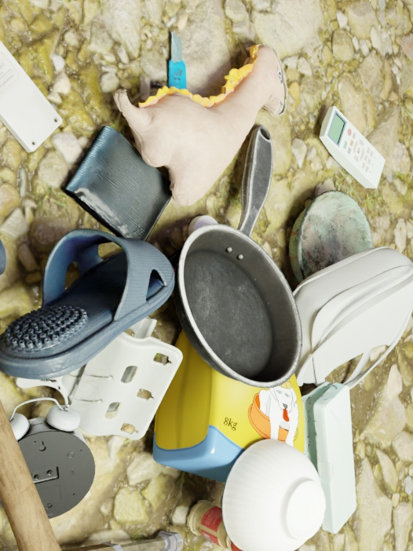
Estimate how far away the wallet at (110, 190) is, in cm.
77.0
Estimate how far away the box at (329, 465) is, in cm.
93.7
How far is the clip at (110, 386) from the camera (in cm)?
70.7
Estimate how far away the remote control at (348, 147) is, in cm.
101.9
